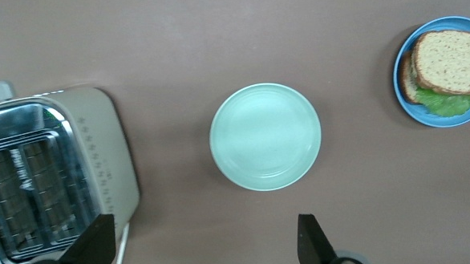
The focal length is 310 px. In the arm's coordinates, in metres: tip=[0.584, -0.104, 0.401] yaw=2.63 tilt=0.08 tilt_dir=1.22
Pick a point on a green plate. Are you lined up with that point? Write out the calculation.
Green plate: pixel (266, 127)
Spot straight below the gripper: (218, 100)
Offset right in the image ≈ 0.087 m
Offset up in the image ≈ -0.050 m
Image right, in the arm's axes = (cos(yaw), sin(yaw)) = (cos(2.63), sin(2.63)) = (-0.872, 0.490)
Image up, in the arm's axes = (-sin(yaw), cos(yaw)) = (-0.490, -0.872)
Move = offset right * image right + offset up * image up = 0.087 * (-0.872, 0.490) + (-0.050) * (-0.490, -0.872) = (-0.051, 0.086) m
Target = tip + move = (0.584, -0.104) + (-0.051, 0.086) = (0.533, -0.018) m
Distance to move = sqrt((-0.051)^2 + 0.086^2) = 0.100 m
Lined up (within 0.02 m)? 0.100 >= 0.02, so no
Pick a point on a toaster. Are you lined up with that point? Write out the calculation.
Toaster: pixel (50, 167)
Spot straight below the gripper: (218, 100)
Offset right in the image ≈ -0.222 m
Offset up in the image ≈ -0.058 m
Image right, in the arm's axes = (cos(yaw), sin(yaw)) = (cos(2.63), sin(2.63)) = (-0.872, 0.490)
Image up, in the arm's axes = (-sin(yaw), cos(yaw)) = (-0.490, -0.872)
Move = offset right * image right + offset up * image up = -0.222 * (-0.872, 0.490) + (-0.058) * (-0.490, -0.872) = (0.222, -0.058) m
Target = tip + move = (0.584, -0.104) + (0.222, -0.058) = (0.806, -0.162) m
Distance to move = sqrt(0.222^2 + (-0.058)^2) = 0.229 m
Lined up (within 0.02 m)? 0.229 >= 0.02, so no
